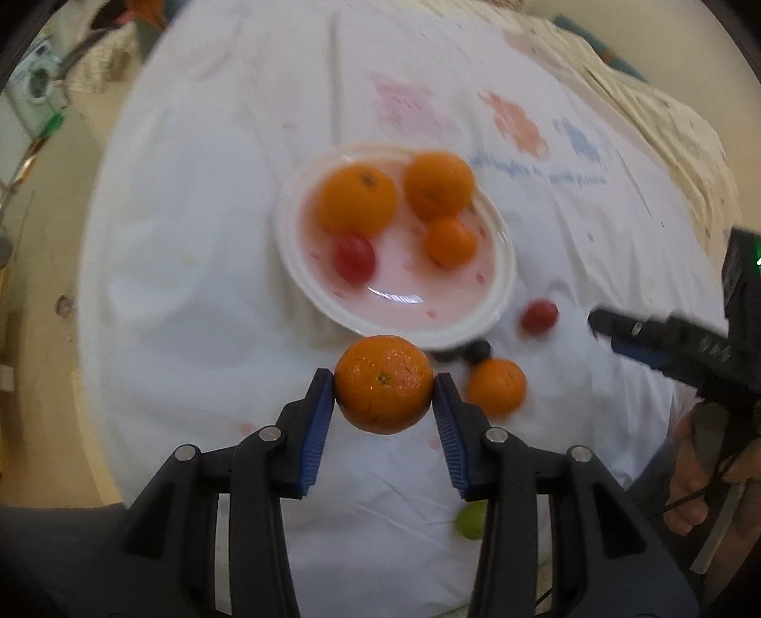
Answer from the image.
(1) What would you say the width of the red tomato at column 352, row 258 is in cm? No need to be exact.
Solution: 3 cm
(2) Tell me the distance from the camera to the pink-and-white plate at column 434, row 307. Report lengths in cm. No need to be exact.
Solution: 23 cm
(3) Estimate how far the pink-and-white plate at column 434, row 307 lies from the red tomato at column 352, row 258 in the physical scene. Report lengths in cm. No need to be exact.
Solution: 8 cm
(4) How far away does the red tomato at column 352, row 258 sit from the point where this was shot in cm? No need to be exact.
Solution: 20 cm
